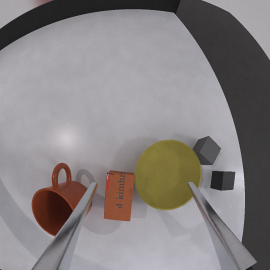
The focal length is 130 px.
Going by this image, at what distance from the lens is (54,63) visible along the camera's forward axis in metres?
0.282

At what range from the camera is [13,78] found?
0.265m

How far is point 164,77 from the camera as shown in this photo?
0.963 ft

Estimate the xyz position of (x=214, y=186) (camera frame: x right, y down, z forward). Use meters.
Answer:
(0.175, 0.115, 0.231)

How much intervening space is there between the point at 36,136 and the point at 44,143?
0.031m

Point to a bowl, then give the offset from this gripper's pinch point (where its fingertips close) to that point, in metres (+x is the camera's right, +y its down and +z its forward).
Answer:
[167, 174], offset (0.055, 0.024, 0.111)

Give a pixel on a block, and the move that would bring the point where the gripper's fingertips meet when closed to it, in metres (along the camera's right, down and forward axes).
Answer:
[206,150], offset (0.129, -0.025, 0.089)

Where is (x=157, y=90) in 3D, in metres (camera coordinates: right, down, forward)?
(0.051, -0.104, 0.283)

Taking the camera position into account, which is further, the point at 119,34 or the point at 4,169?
the point at 119,34

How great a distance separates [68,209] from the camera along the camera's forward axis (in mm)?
210

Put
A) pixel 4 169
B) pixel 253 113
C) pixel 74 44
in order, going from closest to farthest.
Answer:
pixel 4 169 → pixel 74 44 → pixel 253 113

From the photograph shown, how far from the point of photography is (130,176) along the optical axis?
194mm

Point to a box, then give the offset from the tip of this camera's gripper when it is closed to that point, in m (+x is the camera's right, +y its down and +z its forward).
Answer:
(118, 195), offset (-0.035, 0.040, 0.055)

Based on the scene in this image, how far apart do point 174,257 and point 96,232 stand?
201mm

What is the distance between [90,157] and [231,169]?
34.0cm

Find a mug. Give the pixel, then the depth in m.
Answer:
(54, 204), 0.191 m

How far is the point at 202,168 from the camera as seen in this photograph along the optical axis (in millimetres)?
253

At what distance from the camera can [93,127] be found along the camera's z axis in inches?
10.00

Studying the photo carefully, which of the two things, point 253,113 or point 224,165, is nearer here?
point 224,165

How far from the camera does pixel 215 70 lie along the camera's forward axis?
4.206ft

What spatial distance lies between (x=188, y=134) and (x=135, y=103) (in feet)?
0.438
